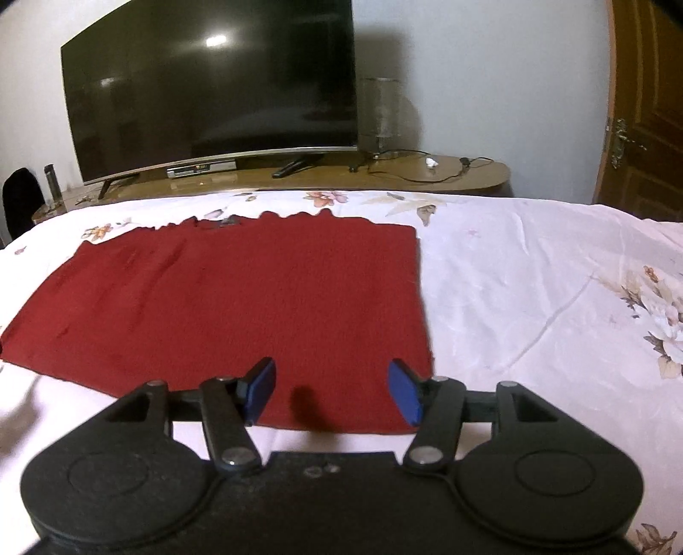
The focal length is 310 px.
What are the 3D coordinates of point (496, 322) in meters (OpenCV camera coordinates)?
(0.134, 0.029, 0.233)

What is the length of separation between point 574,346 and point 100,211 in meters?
0.785

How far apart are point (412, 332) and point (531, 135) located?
117.0cm

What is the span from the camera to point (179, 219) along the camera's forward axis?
1.463 feet

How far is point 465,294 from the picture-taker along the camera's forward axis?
0.866 ft

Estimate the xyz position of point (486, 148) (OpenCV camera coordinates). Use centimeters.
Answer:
(58.0, -52.0, 101.0)

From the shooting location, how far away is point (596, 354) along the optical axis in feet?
0.627

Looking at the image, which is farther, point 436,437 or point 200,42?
point 200,42

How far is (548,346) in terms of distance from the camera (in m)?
0.206

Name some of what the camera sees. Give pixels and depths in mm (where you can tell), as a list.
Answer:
- low wooden stand (469,177): 820 mm
- glass vase (379,115)
- white flowered sheet (533,278): 280 mm
- dark red cloth (239,299): 263 mm
- large dark television (213,86): 779 mm
- wooden door (640,106)

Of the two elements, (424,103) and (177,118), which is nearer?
(177,118)

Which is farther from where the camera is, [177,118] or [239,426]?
[177,118]

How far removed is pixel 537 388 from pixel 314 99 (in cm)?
87.4

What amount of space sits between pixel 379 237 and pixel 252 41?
79.6 cm

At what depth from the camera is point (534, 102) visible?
853 mm

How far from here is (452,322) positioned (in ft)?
0.780

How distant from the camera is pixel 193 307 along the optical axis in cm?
25.4

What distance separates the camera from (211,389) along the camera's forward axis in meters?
0.089
